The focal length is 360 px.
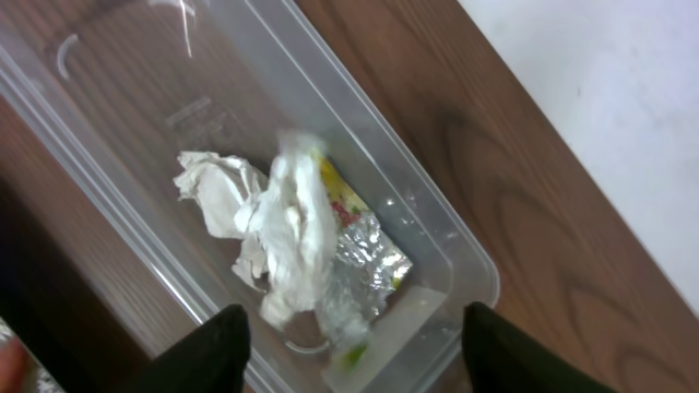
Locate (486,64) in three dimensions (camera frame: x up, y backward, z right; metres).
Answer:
(0.126, -0.337, 0.128)

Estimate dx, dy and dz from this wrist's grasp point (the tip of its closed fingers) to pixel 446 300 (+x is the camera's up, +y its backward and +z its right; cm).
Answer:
(-3.1, -12.6, 6.0)

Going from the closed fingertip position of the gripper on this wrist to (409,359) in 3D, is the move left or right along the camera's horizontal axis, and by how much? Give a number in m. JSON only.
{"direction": "right", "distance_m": 0.032}

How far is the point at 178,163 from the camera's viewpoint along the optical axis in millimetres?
249

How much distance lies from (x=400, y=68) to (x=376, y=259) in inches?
6.61

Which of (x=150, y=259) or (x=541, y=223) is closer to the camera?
(x=150, y=259)

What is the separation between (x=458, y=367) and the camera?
28.4 cm

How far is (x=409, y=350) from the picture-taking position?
0.202 m

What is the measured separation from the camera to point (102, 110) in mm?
241

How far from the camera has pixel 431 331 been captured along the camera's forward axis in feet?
0.669

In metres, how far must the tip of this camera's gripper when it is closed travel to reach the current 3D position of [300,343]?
0.177

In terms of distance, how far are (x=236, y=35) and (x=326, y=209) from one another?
164 mm

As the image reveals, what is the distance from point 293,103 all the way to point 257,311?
0.521ft

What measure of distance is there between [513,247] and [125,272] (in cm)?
30.6

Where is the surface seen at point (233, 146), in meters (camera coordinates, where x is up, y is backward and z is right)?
(0.037, -0.262, -0.088)

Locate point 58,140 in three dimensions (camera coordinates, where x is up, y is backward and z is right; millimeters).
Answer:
(38, -231, -193)

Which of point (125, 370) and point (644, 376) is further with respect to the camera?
point (644, 376)

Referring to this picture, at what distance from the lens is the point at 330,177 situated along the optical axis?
268 millimetres

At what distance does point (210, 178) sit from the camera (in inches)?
9.34

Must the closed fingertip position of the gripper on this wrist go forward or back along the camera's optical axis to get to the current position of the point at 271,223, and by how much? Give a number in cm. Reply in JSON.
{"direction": "forward", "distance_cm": 10.9}

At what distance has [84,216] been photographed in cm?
22.8

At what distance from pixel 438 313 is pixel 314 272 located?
80 millimetres

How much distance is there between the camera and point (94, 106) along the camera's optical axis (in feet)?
0.788

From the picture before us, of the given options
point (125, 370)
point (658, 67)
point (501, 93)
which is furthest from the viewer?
point (501, 93)

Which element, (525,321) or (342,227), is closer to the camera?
(342,227)

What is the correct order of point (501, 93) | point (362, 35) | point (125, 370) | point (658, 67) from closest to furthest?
1. point (125, 370)
2. point (658, 67)
3. point (362, 35)
4. point (501, 93)

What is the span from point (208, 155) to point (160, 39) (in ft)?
0.322
